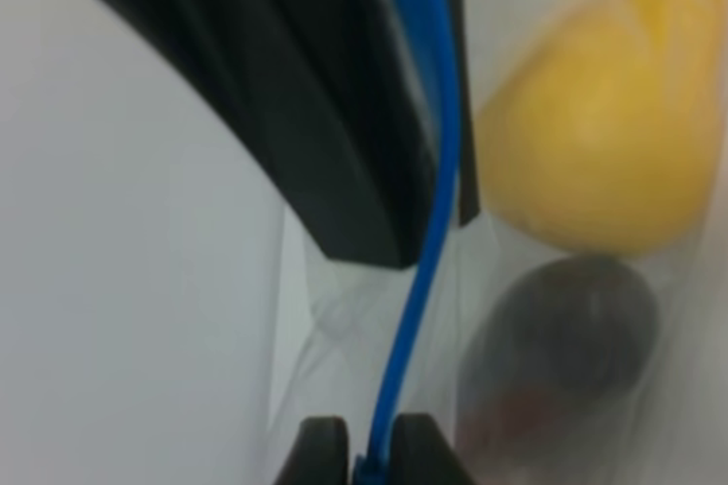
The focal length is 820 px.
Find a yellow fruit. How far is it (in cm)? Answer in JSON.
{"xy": [612, 123], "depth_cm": 20.3}
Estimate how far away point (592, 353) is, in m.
0.277
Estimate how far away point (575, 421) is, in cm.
29.1
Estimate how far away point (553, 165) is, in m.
0.213
